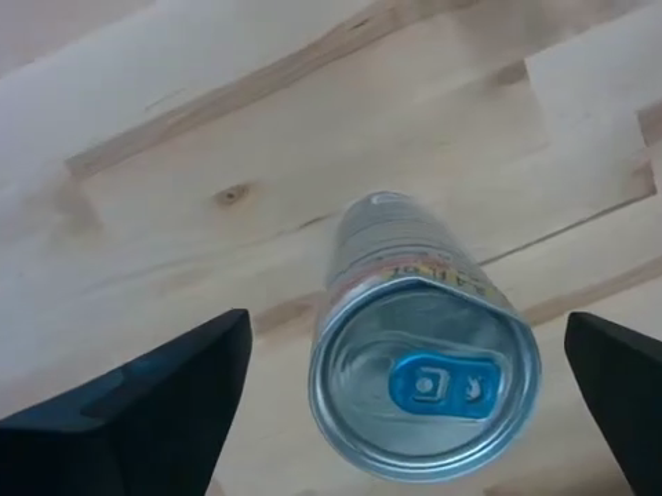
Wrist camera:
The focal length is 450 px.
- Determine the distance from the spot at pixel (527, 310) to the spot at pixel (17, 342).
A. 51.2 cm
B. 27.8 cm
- B
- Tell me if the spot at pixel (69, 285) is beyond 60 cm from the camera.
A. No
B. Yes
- A
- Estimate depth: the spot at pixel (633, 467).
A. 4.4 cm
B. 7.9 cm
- B
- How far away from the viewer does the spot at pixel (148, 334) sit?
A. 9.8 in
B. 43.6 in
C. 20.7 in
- A
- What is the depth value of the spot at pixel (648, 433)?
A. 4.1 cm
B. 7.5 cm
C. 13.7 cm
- B
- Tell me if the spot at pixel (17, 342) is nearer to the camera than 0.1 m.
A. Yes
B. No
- B
